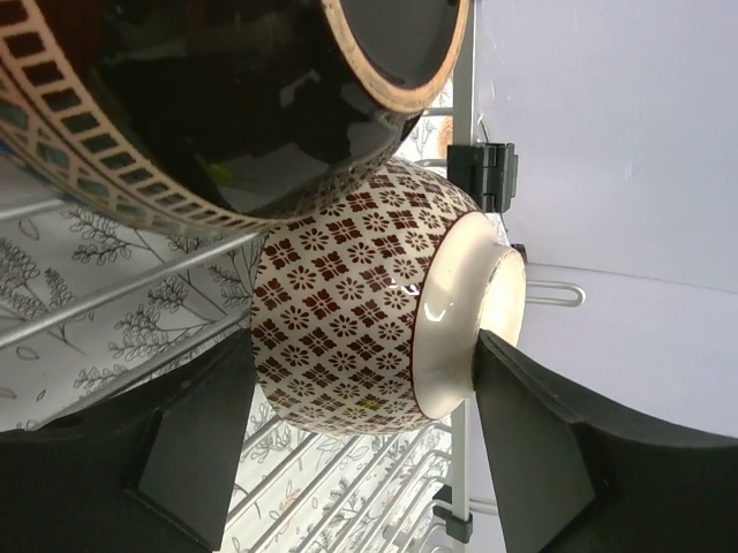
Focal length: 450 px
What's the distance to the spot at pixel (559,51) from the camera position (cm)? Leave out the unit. 30.9
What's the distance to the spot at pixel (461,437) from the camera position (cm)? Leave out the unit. 27.2
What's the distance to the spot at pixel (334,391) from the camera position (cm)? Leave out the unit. 13.4
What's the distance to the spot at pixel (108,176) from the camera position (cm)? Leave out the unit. 7.6
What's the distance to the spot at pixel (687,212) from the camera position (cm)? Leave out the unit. 39.6
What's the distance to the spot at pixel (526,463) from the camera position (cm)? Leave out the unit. 9.9
